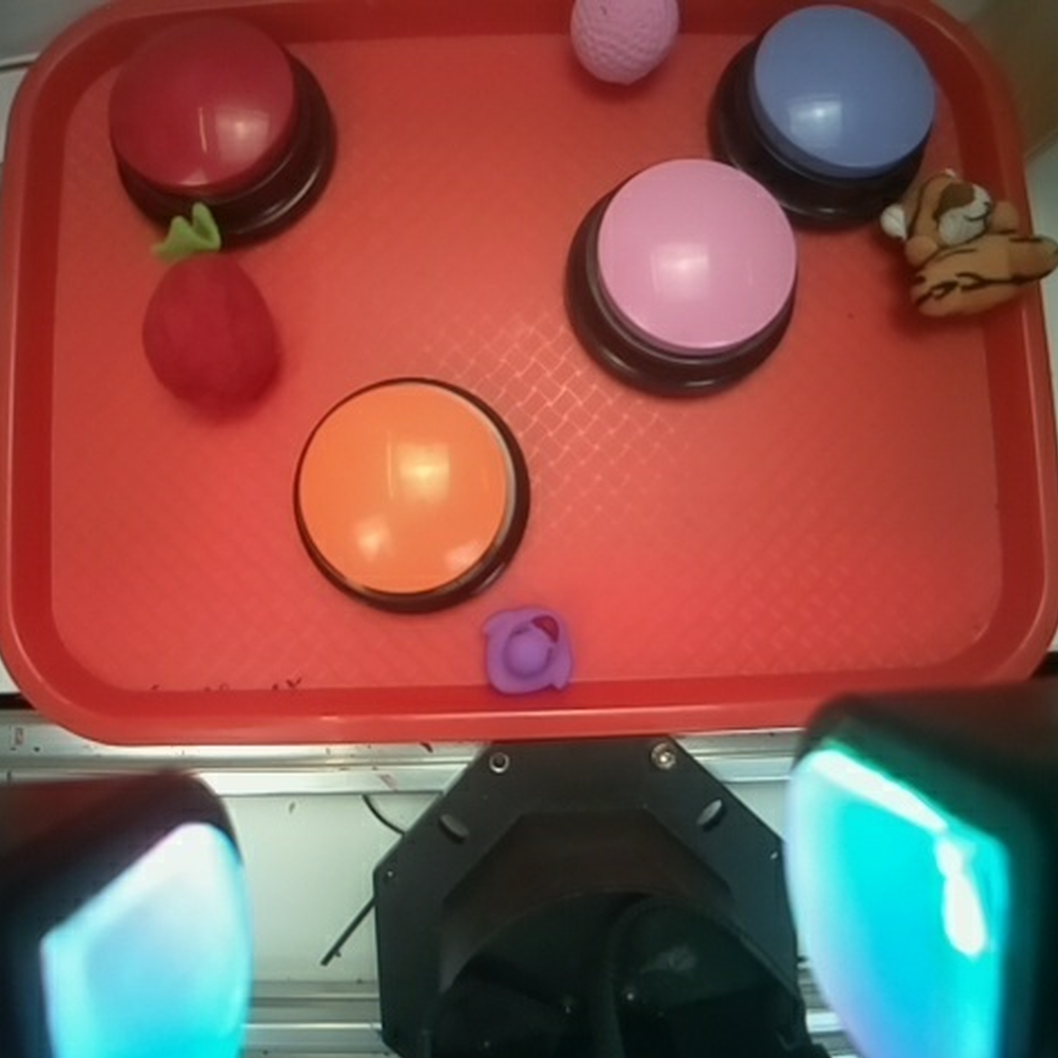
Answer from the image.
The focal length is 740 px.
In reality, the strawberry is 45 mm wide.
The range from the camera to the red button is 260 mm.
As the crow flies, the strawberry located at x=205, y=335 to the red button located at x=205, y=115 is 87 mm.
